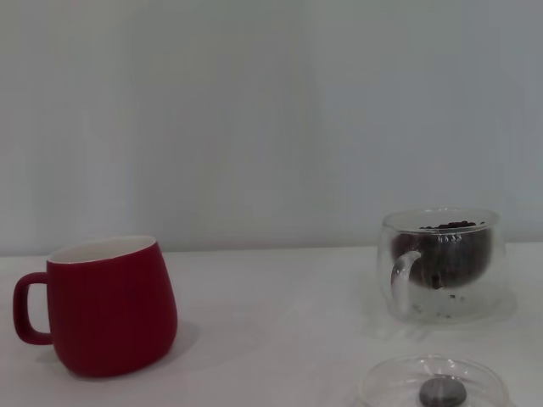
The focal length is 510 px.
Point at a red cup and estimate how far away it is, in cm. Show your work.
Location: (106, 305)
Edges: (15, 329), (173, 293)
Apparent size = √((173 − 15)² + (329 − 293)²) = 162 px
True size ≈ 12.0 cm
Depth = focal length × true size / apparent size = 510 × 12.0 / 162 = 37.8 cm
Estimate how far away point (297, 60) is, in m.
0.61
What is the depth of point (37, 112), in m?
0.69
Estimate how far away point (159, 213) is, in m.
0.70
